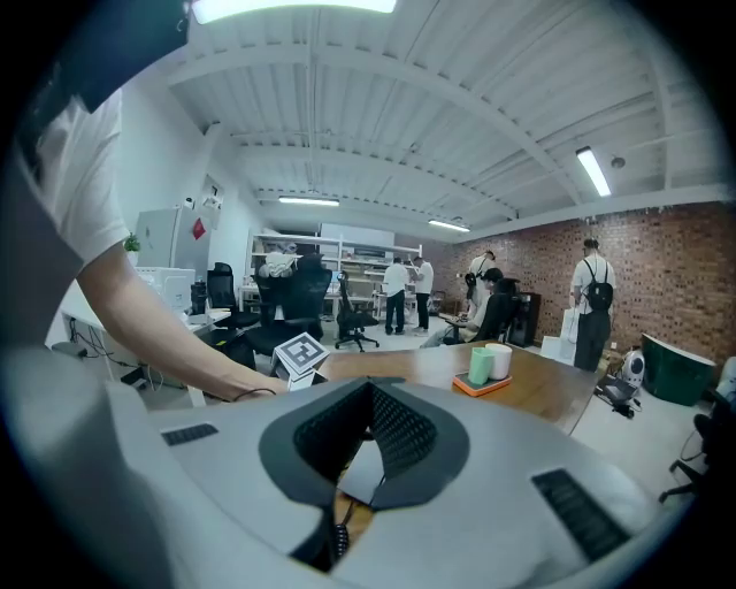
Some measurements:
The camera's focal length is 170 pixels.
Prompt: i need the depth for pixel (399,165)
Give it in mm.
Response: Close to 2416 mm.

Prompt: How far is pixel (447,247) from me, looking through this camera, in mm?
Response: Looks like 4837 mm.

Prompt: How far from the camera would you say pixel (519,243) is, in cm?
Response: 307.7 cm.

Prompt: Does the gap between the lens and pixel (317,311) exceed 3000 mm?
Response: no

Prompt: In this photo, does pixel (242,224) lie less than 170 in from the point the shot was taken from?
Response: yes

